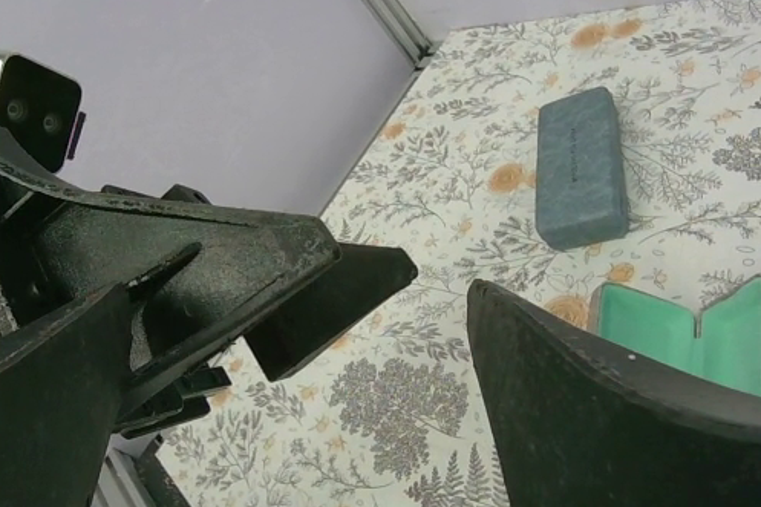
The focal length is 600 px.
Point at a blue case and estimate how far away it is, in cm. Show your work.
Location: (582, 204)
Endpoints: (536, 168), (622, 168)
Span in the image = 622 − 536 = 86 px
Real span ≈ 7.1 cm
Depth = focal length × real span ÷ span in the image = 600 × 7.1 ÷ 86 = 49.5 cm
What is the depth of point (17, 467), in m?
0.091
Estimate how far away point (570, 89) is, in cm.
63.7
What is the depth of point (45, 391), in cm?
10.1
